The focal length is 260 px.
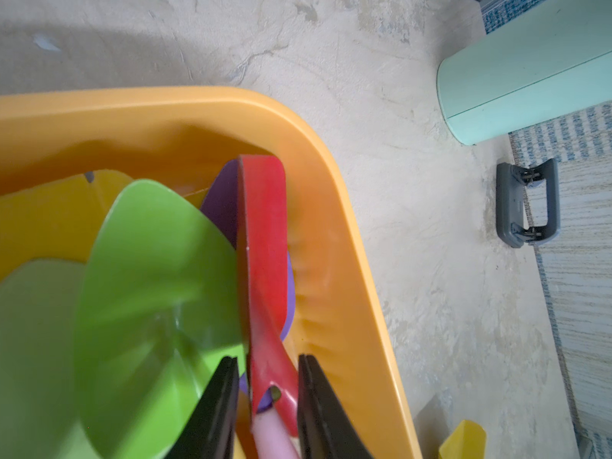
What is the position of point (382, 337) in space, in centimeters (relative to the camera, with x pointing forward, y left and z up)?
(12.5, -3.3, -4.6)

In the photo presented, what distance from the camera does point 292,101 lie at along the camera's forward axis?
0.610 feet

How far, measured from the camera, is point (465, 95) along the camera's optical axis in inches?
12.01

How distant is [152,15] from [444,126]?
312 mm

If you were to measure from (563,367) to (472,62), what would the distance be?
50.5 cm

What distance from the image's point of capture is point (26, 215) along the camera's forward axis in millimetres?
69

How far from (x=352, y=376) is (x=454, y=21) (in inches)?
17.08

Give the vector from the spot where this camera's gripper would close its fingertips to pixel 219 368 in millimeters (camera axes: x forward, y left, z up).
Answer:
(-21, 12, 9)

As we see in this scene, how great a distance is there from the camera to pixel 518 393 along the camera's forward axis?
1.213 ft

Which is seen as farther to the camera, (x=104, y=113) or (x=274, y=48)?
(x=274, y=48)

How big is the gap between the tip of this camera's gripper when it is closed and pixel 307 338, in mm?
69

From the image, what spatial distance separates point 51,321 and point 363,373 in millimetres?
134

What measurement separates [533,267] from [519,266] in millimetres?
53

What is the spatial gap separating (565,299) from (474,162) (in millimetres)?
314

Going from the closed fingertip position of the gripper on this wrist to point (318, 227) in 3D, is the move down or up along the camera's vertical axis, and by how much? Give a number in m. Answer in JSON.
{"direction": "up", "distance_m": 0.049}

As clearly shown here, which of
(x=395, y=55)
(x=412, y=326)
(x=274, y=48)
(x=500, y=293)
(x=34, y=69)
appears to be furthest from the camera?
(x=500, y=293)

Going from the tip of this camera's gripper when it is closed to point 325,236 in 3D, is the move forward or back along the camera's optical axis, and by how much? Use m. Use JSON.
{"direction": "forward", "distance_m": 0.033}

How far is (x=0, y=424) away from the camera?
2.39 inches

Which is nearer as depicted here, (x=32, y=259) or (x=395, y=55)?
(x=32, y=259)

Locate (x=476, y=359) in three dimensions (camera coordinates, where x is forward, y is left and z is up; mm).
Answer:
(315, -182, -133)

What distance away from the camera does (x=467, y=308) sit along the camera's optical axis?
0.315 meters

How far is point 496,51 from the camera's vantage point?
0.933 ft

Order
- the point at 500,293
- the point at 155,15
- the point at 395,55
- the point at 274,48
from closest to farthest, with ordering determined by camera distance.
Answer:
the point at 155,15
the point at 274,48
the point at 395,55
the point at 500,293

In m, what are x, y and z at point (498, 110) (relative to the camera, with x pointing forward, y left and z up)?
(0.295, -0.196, 0.116)

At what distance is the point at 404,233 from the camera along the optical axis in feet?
0.840

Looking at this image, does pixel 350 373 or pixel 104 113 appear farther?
pixel 350 373

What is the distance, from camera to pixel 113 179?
83 millimetres
